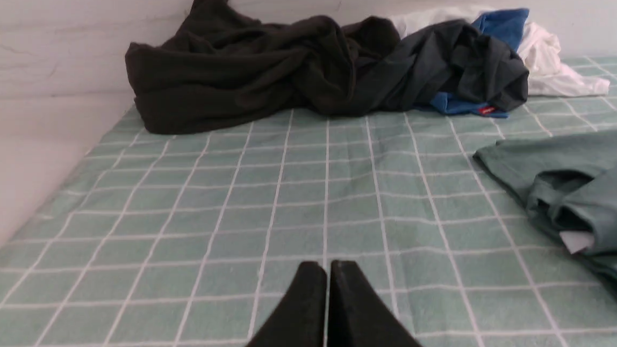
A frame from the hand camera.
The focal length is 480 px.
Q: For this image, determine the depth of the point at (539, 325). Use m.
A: 0.296 m.
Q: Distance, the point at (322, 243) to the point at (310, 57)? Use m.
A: 0.293 m.
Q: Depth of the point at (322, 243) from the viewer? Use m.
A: 0.387 m.
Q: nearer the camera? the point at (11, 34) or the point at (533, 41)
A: The point at (533, 41).
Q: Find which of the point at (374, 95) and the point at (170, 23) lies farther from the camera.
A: The point at (170, 23).
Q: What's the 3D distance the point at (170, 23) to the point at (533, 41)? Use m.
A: 0.520 m.
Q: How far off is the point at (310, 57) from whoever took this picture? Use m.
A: 0.602 m.
